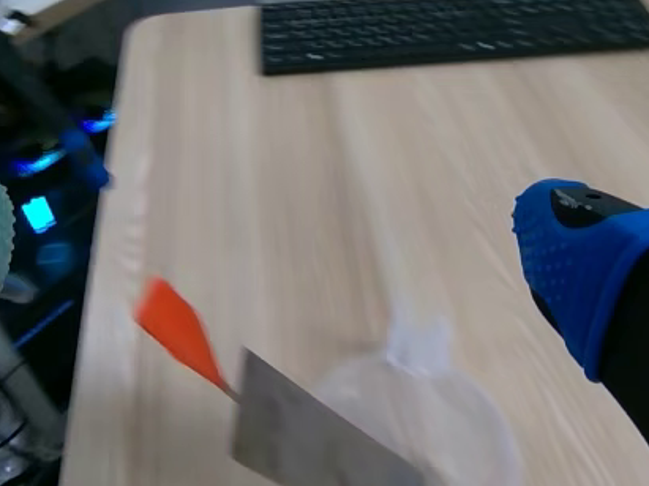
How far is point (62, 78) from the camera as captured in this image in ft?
3.396

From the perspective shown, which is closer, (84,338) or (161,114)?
(84,338)

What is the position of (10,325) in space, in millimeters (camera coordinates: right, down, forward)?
(-505, 133, 1000)

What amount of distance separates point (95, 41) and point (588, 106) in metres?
0.899

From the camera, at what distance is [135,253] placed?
1.475 feet

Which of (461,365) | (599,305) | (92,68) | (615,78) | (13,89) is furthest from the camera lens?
(92,68)

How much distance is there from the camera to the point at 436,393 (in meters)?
0.377

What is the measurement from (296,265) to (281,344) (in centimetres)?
6.4

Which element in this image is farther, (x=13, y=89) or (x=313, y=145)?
(x=313, y=145)

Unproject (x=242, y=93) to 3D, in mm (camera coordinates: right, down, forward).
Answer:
(-77, -141, 573)

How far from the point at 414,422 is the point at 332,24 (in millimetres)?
425

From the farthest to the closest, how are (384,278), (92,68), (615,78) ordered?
1. (92,68)
2. (615,78)
3. (384,278)

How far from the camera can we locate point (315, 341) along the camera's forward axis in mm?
401

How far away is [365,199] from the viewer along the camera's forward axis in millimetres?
481

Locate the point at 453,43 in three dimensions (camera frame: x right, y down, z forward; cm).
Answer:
(12.9, -19.9, 60.2)

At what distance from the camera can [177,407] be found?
0.374 m

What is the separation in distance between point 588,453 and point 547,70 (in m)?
0.376

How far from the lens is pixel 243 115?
0.551 meters

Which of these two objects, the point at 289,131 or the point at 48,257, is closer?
the point at 289,131

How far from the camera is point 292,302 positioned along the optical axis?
0.421 meters

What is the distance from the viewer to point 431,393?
0.377 m

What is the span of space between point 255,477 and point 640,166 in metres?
0.381

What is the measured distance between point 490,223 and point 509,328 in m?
0.092
